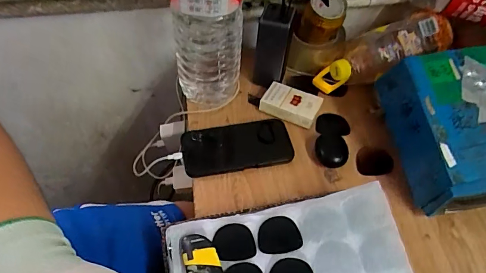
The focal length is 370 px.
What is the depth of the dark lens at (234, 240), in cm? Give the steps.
Opposite edges: (212, 243), (255, 243)
Physical size ≈ 5.1 cm
Apparent size = 255 − 212 = 43 px
Depth = focal length × physical size / apparent size = 370 × 5.1 / 43 = 43.9 cm
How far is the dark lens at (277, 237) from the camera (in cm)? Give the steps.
Opposite edges: (257, 238), (302, 238)
Physical size ≈ 5.4 cm
Apparent size = 302 − 257 = 45 px
Depth = focal length × physical size / apparent size = 370 × 5.4 / 45 = 44.4 cm
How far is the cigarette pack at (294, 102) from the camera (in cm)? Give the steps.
Opposite edges: (262, 95), (317, 115)
Physical size ≈ 9.5 cm
Apparent size = √((317 − 262)² + (115 − 95)²) = 59 px
Depth = focal length × physical size / apparent size = 370 × 9.5 / 59 = 59.6 cm
